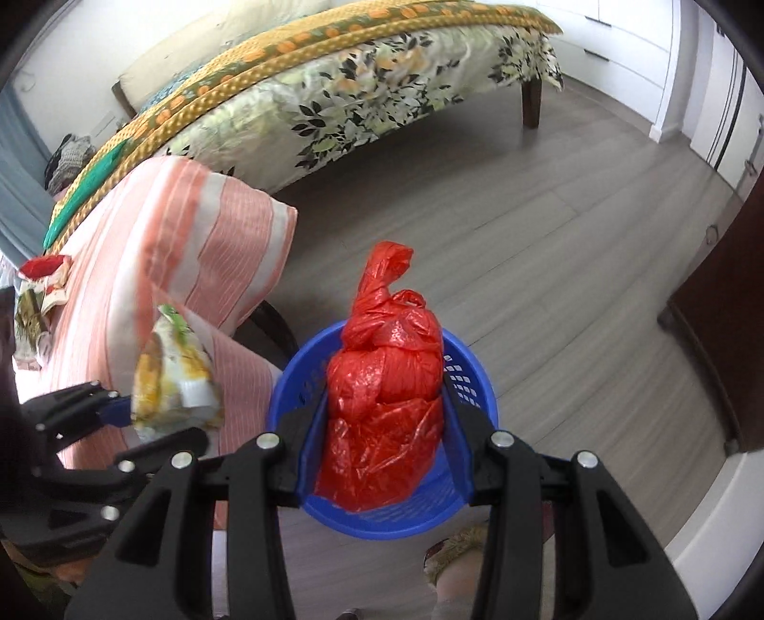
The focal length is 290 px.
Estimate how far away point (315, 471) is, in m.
0.084
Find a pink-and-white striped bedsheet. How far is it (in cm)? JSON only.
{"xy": [184, 235], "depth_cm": 23.2}
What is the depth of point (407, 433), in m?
0.097
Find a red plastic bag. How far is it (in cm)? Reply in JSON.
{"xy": [386, 375], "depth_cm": 10.2}
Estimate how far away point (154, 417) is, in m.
0.101
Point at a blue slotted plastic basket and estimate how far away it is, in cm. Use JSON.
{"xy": [460, 360], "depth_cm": 31.7}
